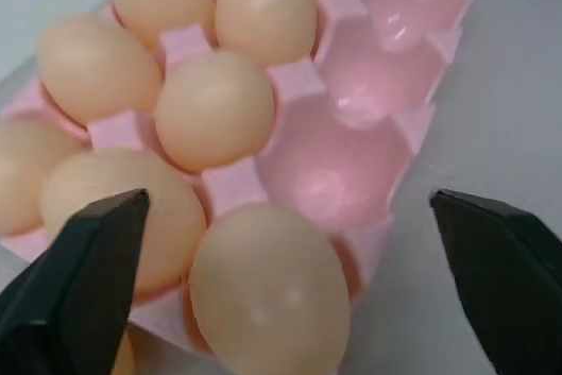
i wonder if the smooth pale orange egg seen at 98,72 is wider than 2cm
True or false? True
what depth is the smooth pale orange egg seen at 98,72 at
(Unit: cm) 13.7cm
